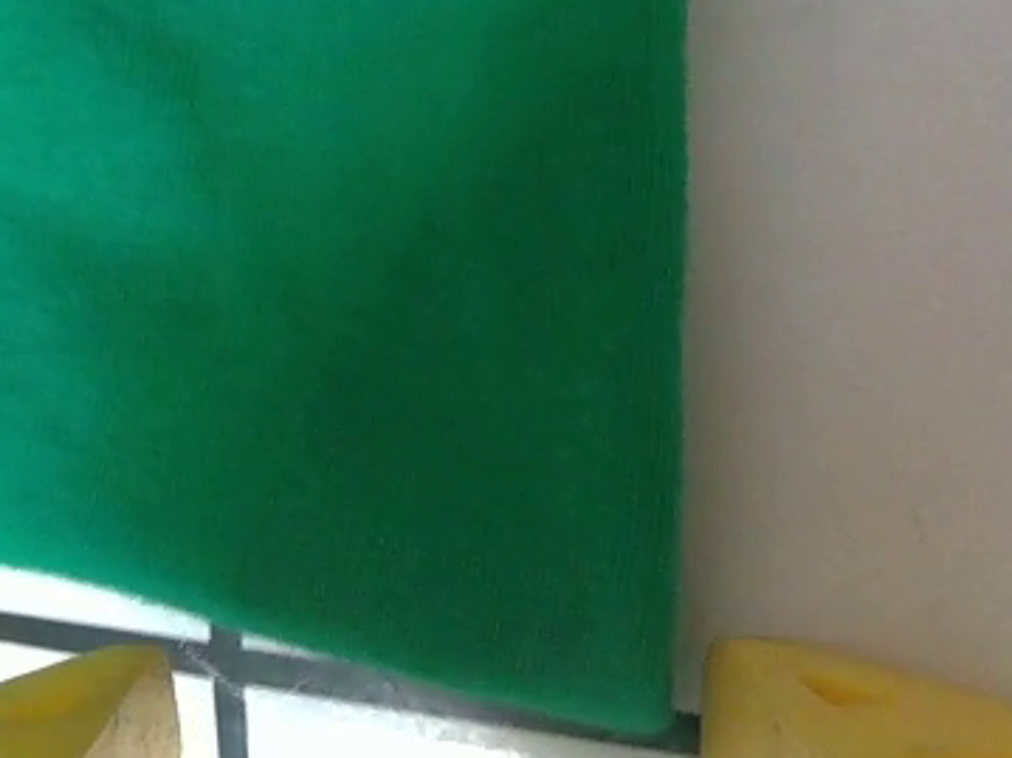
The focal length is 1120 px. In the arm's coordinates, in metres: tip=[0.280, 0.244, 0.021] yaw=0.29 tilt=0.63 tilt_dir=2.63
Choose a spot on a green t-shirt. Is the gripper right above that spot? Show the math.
Green t-shirt: at (77, 83)
Going straight down, the gripper lands at: (454, 686)
Error right in the image: about -0.038 m
Error up in the image: about 0.055 m
Image right, in the arm's axes = (cos(yaw), sin(yaw)) = (cos(0.29), sin(0.29)) = (0.958, 0.286)
Image up, in the arm's axes = (-sin(yaw), cos(yaw)) = (-0.286, 0.958)
Move = error right * image right + error up * image up = -0.038 * (0.958, 0.286) + 0.055 * (-0.286, 0.958) = (-0.052, 0.042) m
Target = tip + move = (0.280, 0.244) + (-0.052, 0.042) = (0.228, 0.286) m
Length of the move = sqrt((-0.052)^2 + 0.042^2) = 0.067 m
Lined up (within 0.02 m)? 0.067 >= 0.02, so no
